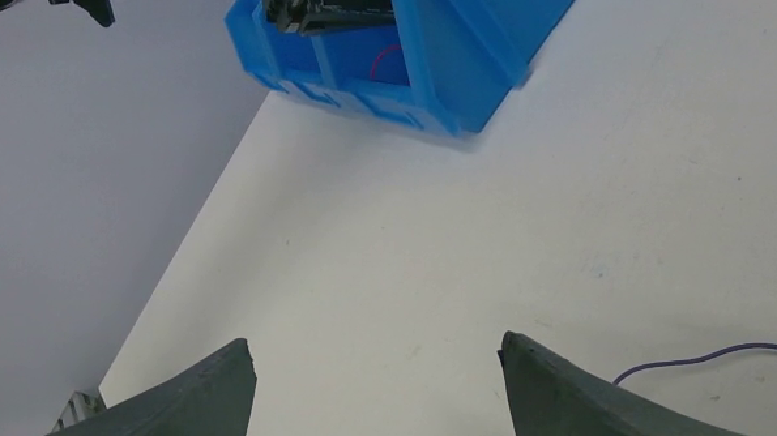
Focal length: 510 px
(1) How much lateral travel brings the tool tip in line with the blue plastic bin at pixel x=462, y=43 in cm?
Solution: Laterally, the blue plastic bin lies away from the gripper tips by 5.0 centimetres right.
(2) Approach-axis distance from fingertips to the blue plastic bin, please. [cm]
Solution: The blue plastic bin lies ahead of the gripper tips, along the gripper axis, by 23.6 centimetres.
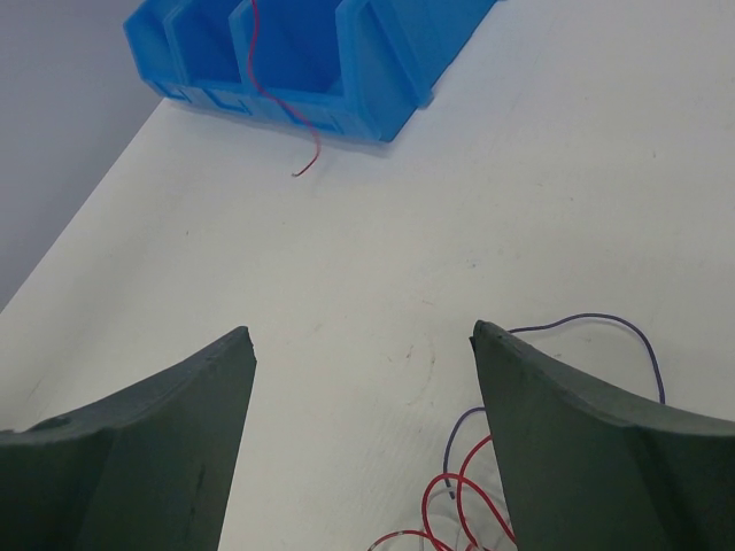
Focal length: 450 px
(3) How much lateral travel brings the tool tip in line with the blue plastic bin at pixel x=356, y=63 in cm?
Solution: Laterally, the blue plastic bin lies away from the gripper tips by 0.8 centimetres left.
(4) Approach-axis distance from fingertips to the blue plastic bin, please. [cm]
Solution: The blue plastic bin lies ahead of the gripper tips, along the gripper axis, by 23.7 centimetres.
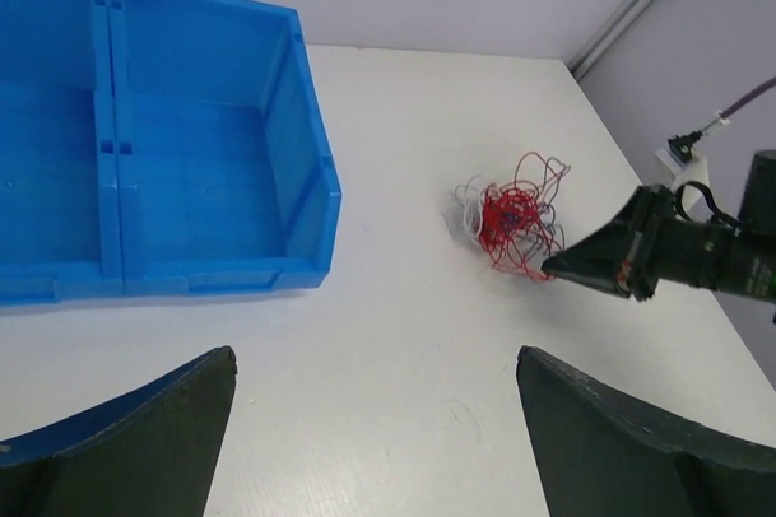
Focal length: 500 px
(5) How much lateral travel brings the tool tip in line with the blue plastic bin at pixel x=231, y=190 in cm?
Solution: Laterally, the blue plastic bin at pixel x=231, y=190 lies away from the gripper tips by 13.8 centimetres left.
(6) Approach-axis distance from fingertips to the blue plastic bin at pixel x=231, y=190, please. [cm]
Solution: The blue plastic bin at pixel x=231, y=190 lies ahead of the gripper tips, along the gripper axis, by 29.4 centimetres.
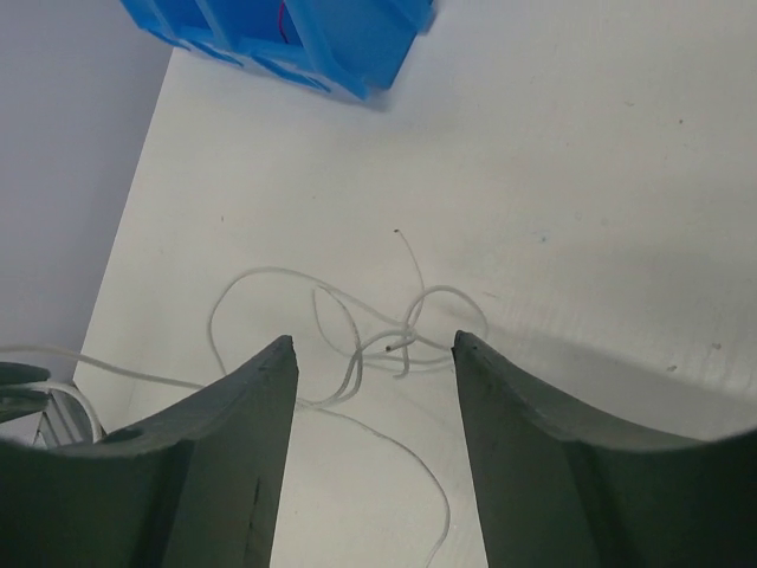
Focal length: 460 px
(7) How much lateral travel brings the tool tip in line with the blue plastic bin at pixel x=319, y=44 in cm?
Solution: Laterally, the blue plastic bin lies away from the gripper tips by 3.3 centimetres left.
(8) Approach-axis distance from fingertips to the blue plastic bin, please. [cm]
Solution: The blue plastic bin lies ahead of the gripper tips, along the gripper axis, by 18.9 centimetres.
